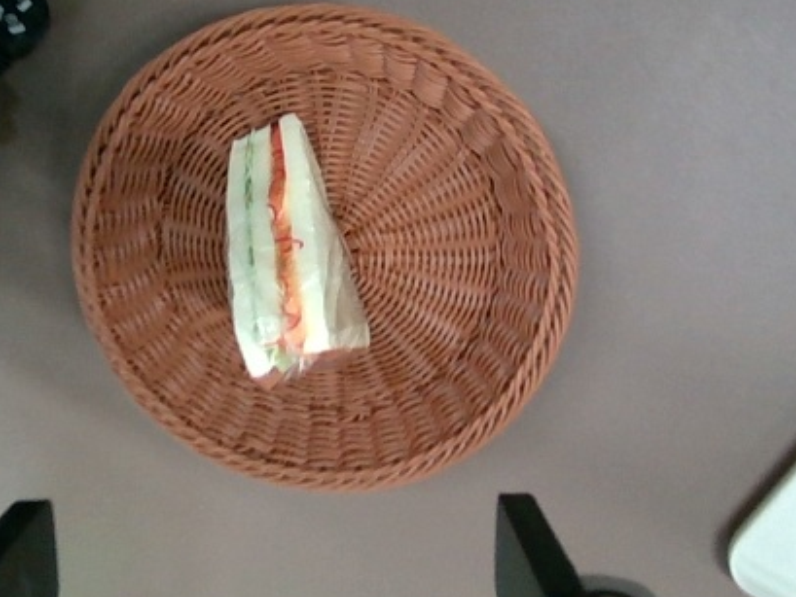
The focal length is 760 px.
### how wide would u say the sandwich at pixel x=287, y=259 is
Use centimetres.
I'd say 6.4 cm.

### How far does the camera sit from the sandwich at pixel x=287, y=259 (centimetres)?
I'd estimate 39.0 cm.

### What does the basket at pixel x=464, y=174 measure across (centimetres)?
I'd estimate 29.0 cm.

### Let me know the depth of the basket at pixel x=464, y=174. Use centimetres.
Its depth is about 45.3 cm.

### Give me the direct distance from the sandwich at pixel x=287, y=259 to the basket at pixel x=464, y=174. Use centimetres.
Roughly 12.8 cm.

